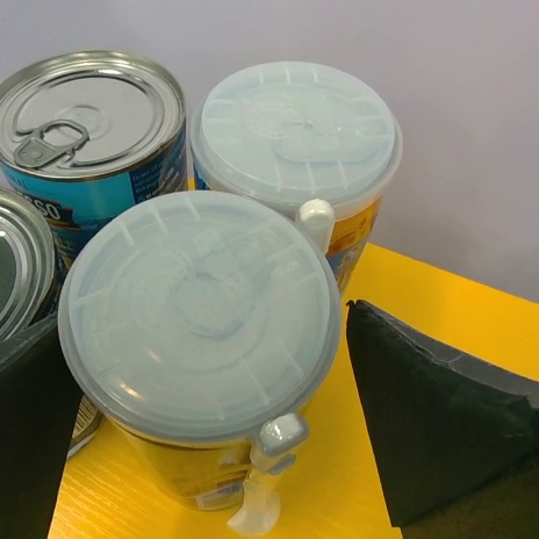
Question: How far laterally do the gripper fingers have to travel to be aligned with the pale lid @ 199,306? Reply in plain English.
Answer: Maybe 4 millimetres to the left.

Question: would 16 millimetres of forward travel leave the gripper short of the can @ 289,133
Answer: yes

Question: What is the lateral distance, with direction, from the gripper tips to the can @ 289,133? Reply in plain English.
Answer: 22 millimetres to the right, roughly.

